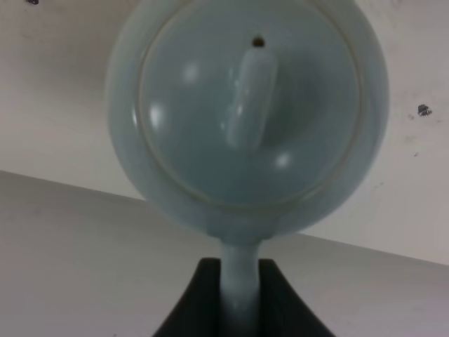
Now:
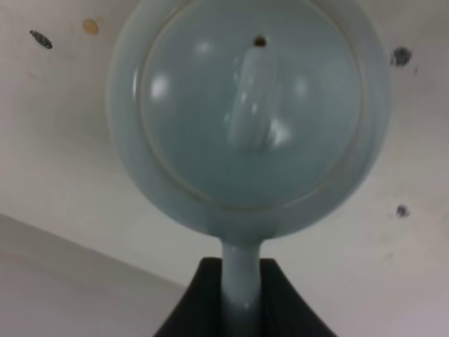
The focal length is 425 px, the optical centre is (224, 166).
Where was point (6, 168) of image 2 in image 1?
[26, 137]
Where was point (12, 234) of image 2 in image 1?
[47, 198]
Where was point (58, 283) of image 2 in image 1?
[99, 237]
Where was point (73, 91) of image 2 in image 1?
[73, 51]
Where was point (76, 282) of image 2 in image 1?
[115, 234]
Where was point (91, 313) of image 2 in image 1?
[135, 259]
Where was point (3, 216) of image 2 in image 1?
[34, 183]
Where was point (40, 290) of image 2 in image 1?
[83, 245]
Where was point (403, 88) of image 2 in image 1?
out of view
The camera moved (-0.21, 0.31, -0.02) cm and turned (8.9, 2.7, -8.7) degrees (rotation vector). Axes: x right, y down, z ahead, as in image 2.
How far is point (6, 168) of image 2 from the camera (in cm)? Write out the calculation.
In image 1: (26, 137)
Lens distortion: small
With the camera's turn undone = (26, 137) rotated by (-8.9, -2.7, 8.7) degrees = (4, 171)
Parallax in y = 171 - 168 = 3 px, too small to triangulate
Depth by eye: about 34.0 cm
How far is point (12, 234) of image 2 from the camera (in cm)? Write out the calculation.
In image 1: (47, 198)
Lens distortion: small
With the camera's turn undone = (47, 198) rotated by (-8.9, -2.7, 8.7) degrees = (11, 237)
Parallax in y = 237 - 234 = 3 px, too small to triangulate
Depth by eye: about 40.2 cm
